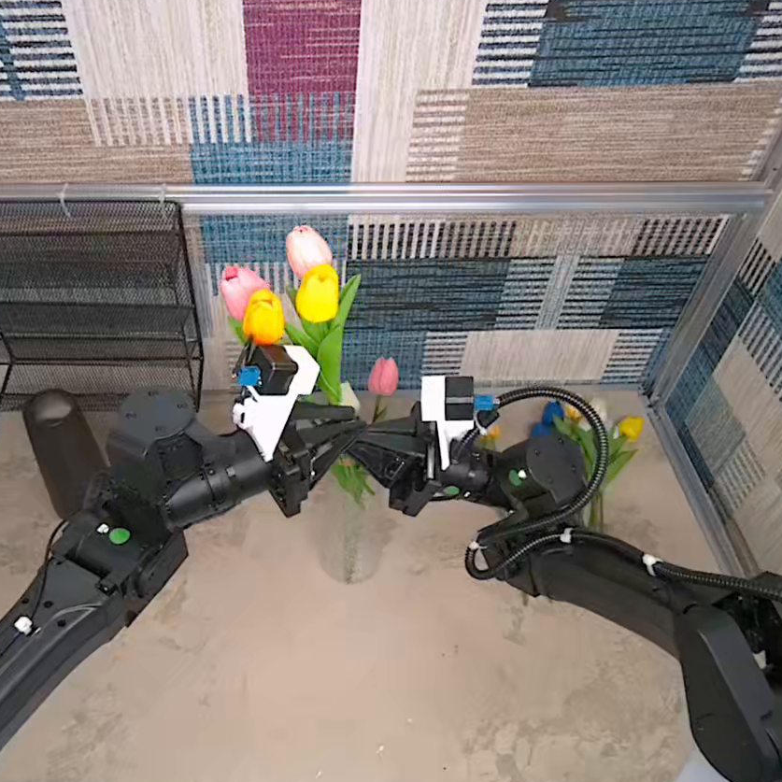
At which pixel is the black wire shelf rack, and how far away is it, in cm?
(91, 302), 113.0 cm
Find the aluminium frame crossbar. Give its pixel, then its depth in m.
(745, 198), 0.992 m
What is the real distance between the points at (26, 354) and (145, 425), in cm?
75.4
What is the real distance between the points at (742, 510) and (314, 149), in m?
0.827
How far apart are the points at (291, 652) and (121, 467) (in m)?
0.504
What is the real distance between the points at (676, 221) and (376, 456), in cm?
67.8
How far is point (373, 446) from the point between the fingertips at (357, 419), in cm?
4.6
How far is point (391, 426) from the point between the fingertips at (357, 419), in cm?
5.3
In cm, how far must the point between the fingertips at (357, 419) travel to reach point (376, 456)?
8.4
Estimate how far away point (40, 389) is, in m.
0.939
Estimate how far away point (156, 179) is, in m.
0.967
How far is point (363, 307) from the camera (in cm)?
114.8
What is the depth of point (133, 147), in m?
0.931
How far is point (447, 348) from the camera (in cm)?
122.8
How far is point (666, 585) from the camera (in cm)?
54.9
